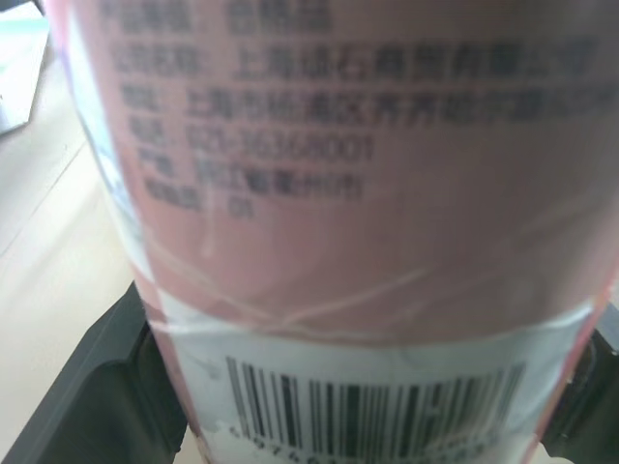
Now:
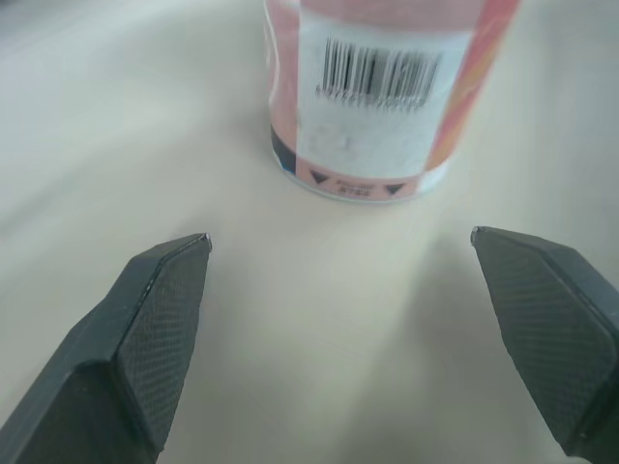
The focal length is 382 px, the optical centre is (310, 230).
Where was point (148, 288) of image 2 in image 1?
on the gripper
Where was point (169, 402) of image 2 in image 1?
on the gripper
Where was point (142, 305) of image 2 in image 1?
on the gripper
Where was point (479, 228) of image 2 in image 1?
out of view
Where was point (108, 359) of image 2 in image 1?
on the gripper
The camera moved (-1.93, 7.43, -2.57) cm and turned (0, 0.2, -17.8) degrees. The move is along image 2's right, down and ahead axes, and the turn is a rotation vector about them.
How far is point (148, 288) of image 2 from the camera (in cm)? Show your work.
Match in image 1: it moves with the camera, so can't triangulate
Depth ~ 6.5 cm
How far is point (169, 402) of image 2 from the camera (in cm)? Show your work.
Match in image 1: it moves with the camera, so can't triangulate
Depth ~ 6.8 cm
